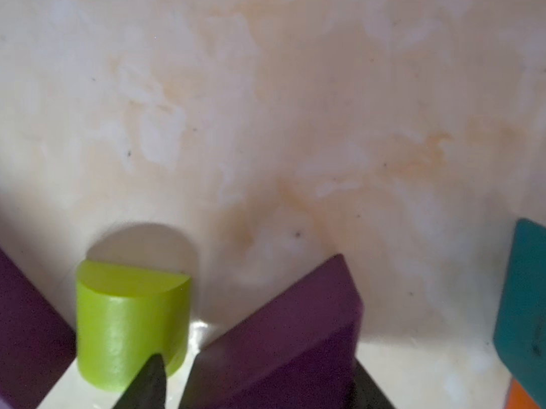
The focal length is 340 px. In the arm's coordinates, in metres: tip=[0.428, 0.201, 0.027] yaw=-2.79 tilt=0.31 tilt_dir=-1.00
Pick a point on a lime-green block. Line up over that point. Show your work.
Lime-green block: at (131, 302)
Spot straight below the gripper: (242, 381)
Error right in the picture ≈ -0.029 m
Error up in the picture ≈ 0.021 m
Picture right, in the arm's axes = (cos(yaw), sin(yaw)) = (cos(-2.79), sin(-2.79)) = (-0.939, -0.344)
Picture up, in the arm's axes = (-sin(yaw), cos(yaw)) = (0.344, -0.939)
Move = error right * picture right + error up * picture up = -0.029 * (-0.939, -0.344) + 0.021 * (0.344, -0.939) = (0.034, -0.010) m
New position = tip + move = (0.428, 0.201) + (0.034, -0.010) = (0.462, 0.191) m
Distance to move = sqrt(0.034^2 + (-0.010)^2) = 0.035 m
Already lined up (within 0.02 m)? 0.035 >= 0.02, so no
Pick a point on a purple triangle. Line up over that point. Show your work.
Purple triangle: at (269, 383)
Spot straight below the gripper: (242, 381)
Error right in the picture ≈ 0.007 m
Error up in the picture ≈ 0.011 m
Picture right, in the arm's axes = (cos(yaw), sin(yaw)) = (cos(-2.79), sin(-2.79)) = (-0.939, -0.344)
Picture up, in the arm's axes = (-sin(yaw), cos(yaw)) = (0.344, -0.939)
Move = error right * picture right + error up * picture up = 0.007 * (-0.939, -0.344) + 0.011 * (0.344, -0.939) = (-0.003, -0.013) m
New position = tip + move = (0.428, 0.201) + (-0.003, -0.013) = (0.425, 0.188) m
Distance to move = sqrt((-0.003)^2 + (-0.013)^2) = 0.013 m
Already lined up (within 0.02 m)? 0.013 < 0.02, so yes
